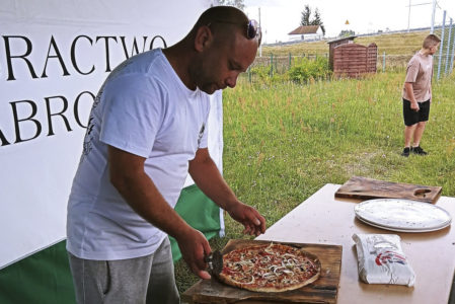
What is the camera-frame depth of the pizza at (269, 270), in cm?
142.8
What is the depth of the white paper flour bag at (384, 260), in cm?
138.3
